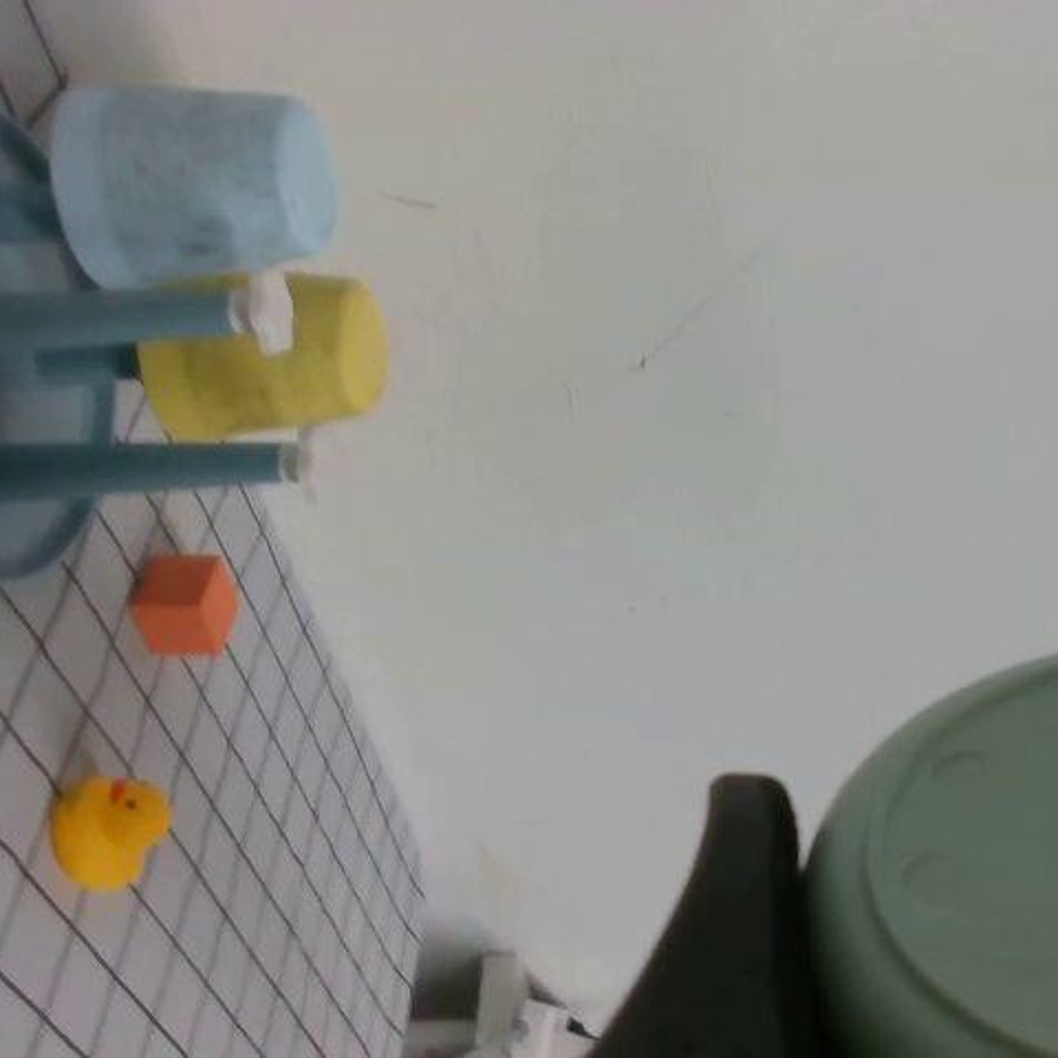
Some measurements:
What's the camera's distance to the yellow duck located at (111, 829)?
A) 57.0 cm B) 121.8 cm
A
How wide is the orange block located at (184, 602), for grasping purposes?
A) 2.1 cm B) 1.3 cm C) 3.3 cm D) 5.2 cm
D
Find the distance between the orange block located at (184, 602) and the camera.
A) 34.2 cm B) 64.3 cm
B
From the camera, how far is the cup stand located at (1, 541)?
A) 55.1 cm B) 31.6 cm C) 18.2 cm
A
